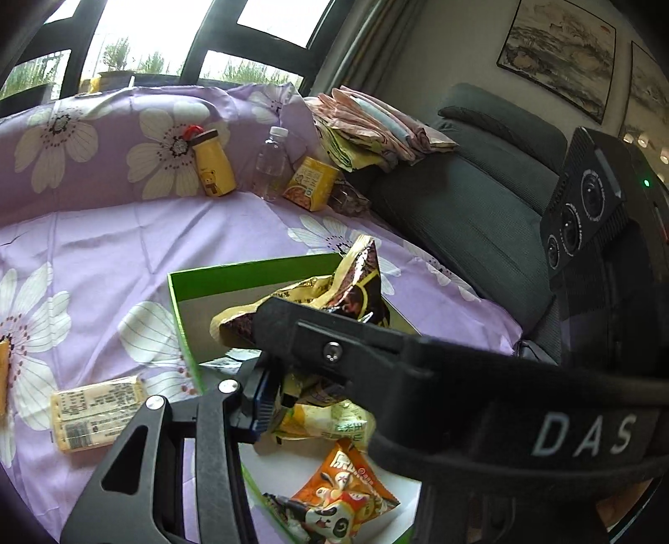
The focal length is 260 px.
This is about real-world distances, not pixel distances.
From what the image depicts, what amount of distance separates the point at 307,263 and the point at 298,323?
22.4 cm

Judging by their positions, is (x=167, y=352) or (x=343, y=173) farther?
(x=343, y=173)

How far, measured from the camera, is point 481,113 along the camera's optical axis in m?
0.711

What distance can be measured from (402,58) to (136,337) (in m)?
1.579

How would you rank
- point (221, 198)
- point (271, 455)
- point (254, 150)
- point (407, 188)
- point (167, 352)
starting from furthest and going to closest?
point (407, 188) → point (254, 150) → point (221, 198) → point (167, 352) → point (271, 455)

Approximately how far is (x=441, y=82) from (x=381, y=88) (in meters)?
0.341

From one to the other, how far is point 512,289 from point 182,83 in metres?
1.432

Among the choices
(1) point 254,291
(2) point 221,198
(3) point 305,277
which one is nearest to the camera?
(1) point 254,291

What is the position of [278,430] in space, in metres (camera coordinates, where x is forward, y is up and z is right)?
(0.170, -0.122, -0.045)

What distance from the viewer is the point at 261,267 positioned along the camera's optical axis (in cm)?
24.9

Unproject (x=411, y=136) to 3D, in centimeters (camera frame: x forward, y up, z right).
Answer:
(63.0, 38.9, 21.6)

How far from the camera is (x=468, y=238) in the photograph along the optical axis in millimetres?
642

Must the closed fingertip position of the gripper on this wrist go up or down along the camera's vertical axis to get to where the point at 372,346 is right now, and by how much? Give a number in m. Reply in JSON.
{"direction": "up", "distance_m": 0.020}

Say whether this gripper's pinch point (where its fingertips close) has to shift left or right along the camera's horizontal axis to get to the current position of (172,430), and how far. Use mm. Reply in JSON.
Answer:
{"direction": "left", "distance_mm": 51}

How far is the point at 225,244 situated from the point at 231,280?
143 millimetres

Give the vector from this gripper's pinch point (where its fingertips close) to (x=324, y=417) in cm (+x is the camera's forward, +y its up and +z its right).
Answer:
(4.0, -7.3, -0.8)

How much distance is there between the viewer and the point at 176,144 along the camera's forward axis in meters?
0.401

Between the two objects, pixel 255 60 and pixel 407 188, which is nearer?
pixel 407 188

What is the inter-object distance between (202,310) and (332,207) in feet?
1.591

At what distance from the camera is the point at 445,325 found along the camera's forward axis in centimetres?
43.1

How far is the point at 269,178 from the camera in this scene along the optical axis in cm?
52.9

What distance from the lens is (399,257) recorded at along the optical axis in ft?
1.841

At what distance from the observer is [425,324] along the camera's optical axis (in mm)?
407

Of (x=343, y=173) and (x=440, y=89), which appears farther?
(x=440, y=89)

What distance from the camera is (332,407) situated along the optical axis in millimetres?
177

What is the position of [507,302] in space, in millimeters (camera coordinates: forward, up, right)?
(583, -79, 469)

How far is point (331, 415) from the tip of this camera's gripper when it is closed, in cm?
8.3
